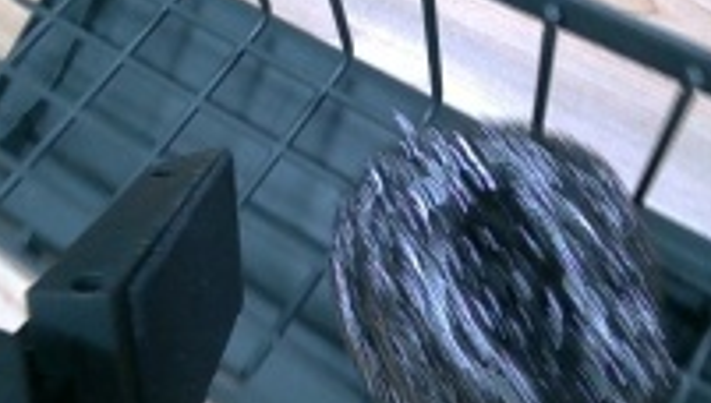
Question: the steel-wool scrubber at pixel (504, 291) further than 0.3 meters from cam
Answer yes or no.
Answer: no

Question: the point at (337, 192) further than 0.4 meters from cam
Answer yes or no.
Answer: no

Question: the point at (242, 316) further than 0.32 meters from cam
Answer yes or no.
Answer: no

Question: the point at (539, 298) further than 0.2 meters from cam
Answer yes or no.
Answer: no

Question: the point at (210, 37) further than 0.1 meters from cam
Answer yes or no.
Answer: yes

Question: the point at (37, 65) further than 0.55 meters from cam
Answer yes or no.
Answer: no

